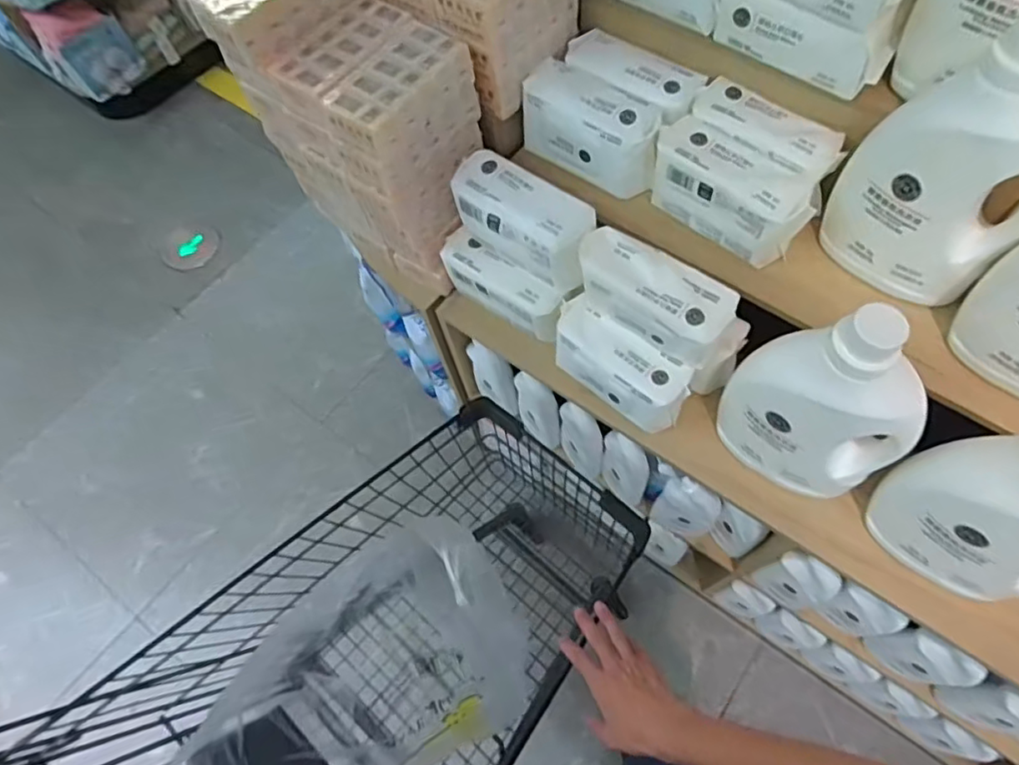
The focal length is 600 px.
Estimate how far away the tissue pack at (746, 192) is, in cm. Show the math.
Edge pixels: (660, 130), (818, 213)
True size ≈ 22.5 cm
Apparent size = √((818 − 660)² + (213 − 130)²) = 178 px
Depth = focal length × true size / apparent size = 600 × 22.5 / 178 = 75.8 cm
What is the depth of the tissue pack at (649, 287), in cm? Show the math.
Edge pixels: (577, 253), (724, 333)
True size ≈ 20.2 cm
Apparent size = √((724 − 577)² + (333 − 253)²) = 167 px
Depth = focal length × true size / apparent size = 600 × 20.2 / 167 = 72.6 cm
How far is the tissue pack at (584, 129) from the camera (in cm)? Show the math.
Edge pixels: (522, 95), (654, 161)
True size ≈ 19.9 cm
Apparent size = √((654 − 522)² + (161 − 95)²) = 148 px
Depth = focal length × true size / apparent size = 600 × 19.9 / 148 = 80.7 cm
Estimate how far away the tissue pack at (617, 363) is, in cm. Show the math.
Edge pixels: (557, 320), (681, 409)
True size ≈ 20.0 cm
Apparent size = √((681 − 557)² + (409 − 320)²) = 153 px
Depth = focal length × true size / apparent size = 600 × 20.0 / 153 = 78.4 cm
